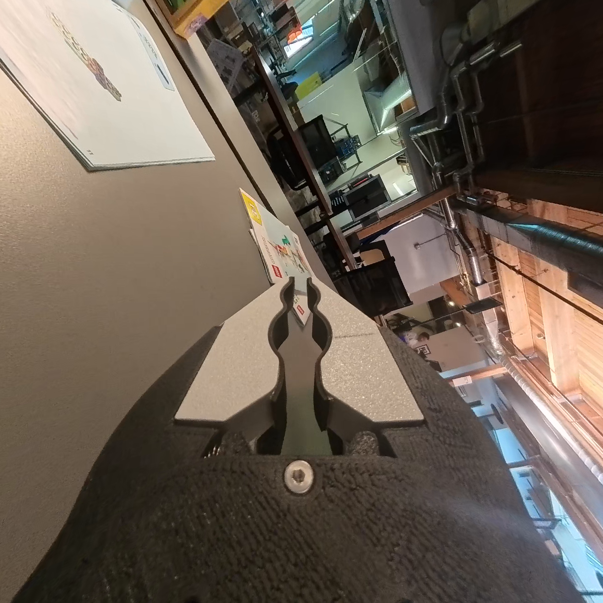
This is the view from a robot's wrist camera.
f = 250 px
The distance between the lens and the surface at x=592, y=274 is 2.36 m.
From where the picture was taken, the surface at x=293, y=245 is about 0.41 m away.
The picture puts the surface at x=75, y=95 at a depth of 0.14 m.
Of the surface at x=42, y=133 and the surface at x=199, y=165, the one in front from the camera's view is the surface at x=42, y=133.
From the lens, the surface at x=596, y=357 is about 4.16 m away.
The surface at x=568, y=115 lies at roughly 2.85 m from the camera.
